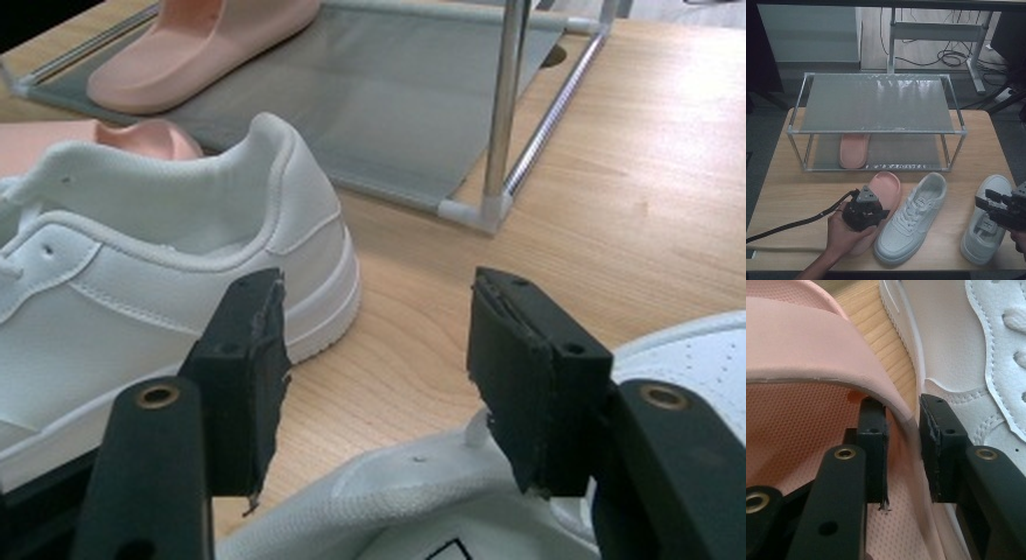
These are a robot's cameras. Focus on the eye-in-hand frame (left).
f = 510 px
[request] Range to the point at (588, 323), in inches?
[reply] It's about 9.8 inches away.
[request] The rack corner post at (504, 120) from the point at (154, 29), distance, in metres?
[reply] Roughly 0.370 metres in a straight line.
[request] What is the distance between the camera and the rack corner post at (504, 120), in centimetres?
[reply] It's 23.9 centimetres away.
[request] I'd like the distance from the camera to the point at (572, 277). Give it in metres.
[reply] 0.268 metres.
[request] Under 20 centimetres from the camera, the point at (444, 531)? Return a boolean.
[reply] True
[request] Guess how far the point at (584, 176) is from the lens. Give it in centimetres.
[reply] Maybe 31.8 centimetres.
